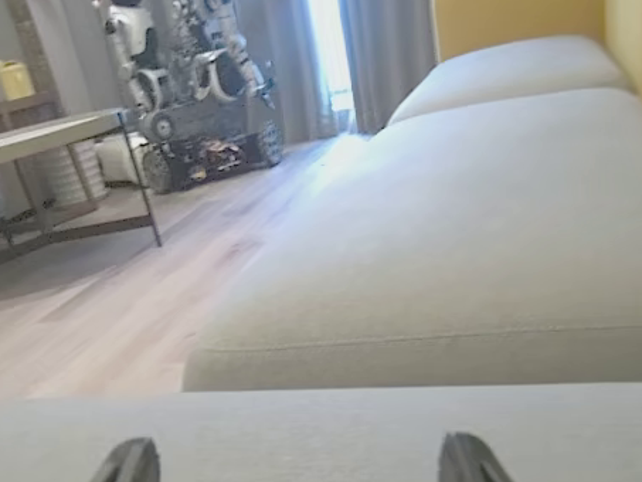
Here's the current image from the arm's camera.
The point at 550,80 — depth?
182.4 cm.

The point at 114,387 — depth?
145.3 cm.

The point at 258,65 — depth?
387.1 cm.

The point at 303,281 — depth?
74.4 cm.

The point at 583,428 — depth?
36.7 cm.

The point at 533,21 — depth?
277.4 cm.

